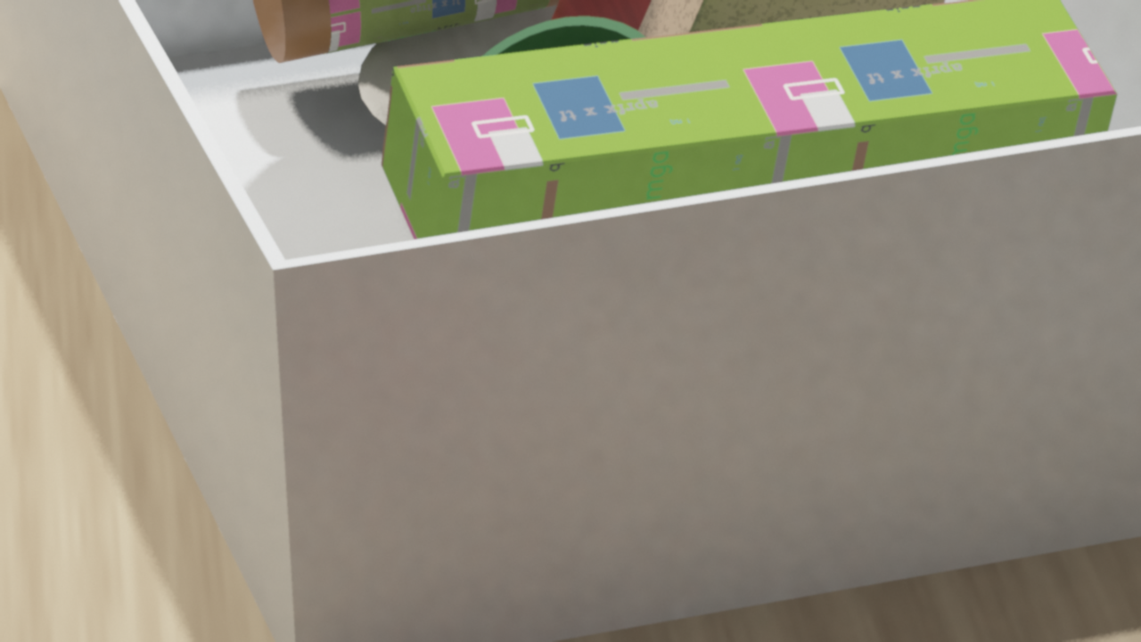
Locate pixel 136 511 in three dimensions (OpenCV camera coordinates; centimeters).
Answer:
(-11.9, 5.2, 134.6)

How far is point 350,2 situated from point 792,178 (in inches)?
11.06

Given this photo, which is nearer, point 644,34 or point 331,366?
point 331,366

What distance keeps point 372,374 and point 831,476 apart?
13.3 centimetres

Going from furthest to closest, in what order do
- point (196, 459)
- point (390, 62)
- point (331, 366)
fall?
point (390, 62), point (196, 459), point (331, 366)

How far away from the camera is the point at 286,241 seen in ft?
4.88

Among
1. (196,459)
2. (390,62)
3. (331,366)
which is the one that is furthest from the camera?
(390,62)

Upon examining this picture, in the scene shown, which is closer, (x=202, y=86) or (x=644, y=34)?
(x=644, y=34)

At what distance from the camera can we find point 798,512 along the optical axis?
1283 mm

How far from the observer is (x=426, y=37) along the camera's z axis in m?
1.58

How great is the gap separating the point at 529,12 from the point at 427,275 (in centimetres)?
38.8

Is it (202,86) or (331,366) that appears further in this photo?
(202,86)

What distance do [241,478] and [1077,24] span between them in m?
0.33

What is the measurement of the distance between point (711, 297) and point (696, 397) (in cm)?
2.8

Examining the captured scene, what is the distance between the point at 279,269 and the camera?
120.7 centimetres

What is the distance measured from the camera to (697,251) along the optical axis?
4.068 feet

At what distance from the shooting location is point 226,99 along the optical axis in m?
1.58

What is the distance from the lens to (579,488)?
126.0cm

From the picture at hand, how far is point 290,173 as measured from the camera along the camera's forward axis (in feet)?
5.02

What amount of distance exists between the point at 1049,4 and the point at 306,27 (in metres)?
0.29

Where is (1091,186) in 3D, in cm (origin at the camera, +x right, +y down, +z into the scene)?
(13.5, -3.5, 126.6)

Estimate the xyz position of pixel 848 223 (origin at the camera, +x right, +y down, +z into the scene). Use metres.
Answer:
(0.071, -0.025, 1.249)

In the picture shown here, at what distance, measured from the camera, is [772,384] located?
1.26 meters
